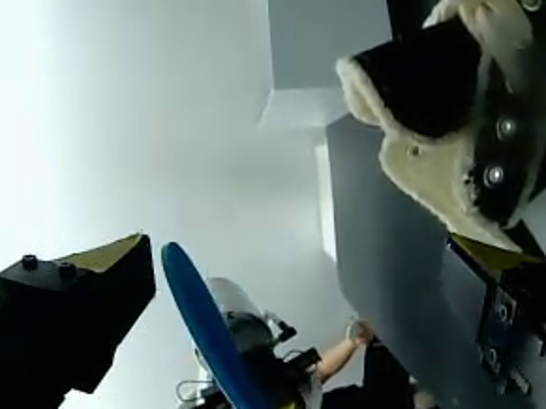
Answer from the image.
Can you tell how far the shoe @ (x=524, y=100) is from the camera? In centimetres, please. 13
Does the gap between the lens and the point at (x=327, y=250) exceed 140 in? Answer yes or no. No.
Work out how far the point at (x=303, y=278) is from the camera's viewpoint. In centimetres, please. 170
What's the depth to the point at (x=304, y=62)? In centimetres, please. 40
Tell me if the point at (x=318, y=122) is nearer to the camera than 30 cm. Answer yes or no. No.
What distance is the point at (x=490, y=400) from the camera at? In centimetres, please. 28
